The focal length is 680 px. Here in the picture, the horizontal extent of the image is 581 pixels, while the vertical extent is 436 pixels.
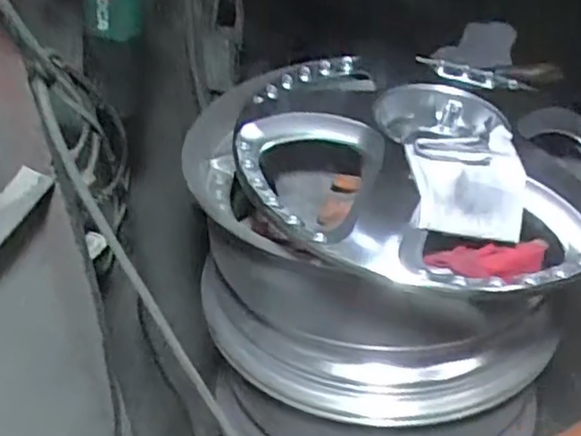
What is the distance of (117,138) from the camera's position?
758mm

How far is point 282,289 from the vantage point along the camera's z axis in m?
0.734

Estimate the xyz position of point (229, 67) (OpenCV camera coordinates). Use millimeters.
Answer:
(-100, -248, 1133)

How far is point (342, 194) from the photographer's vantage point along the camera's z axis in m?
0.747

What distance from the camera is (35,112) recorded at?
0.608 metres

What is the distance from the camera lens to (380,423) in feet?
2.538

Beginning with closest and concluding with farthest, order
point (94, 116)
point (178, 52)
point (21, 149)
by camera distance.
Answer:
point (21, 149) → point (94, 116) → point (178, 52)

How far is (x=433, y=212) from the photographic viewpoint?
0.652 meters

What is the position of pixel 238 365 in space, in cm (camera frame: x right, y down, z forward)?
(-6.4, 18.2, 84.9)

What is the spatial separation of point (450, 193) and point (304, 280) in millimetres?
179

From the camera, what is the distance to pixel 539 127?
0.728 metres

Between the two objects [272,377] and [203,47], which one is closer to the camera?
[272,377]

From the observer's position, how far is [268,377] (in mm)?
817

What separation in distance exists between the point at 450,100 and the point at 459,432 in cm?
39.4

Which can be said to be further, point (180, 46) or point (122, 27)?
point (180, 46)

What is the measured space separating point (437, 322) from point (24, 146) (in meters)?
0.439

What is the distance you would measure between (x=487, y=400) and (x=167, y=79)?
639mm

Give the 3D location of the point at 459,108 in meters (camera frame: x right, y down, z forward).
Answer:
(0.184, -0.119, 0.741)

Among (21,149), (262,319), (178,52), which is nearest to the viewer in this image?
(21,149)

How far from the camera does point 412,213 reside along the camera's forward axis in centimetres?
62.0

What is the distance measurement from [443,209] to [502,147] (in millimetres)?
84

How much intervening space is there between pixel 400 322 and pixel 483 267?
10.7 centimetres

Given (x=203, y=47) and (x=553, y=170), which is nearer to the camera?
(x=553, y=170)
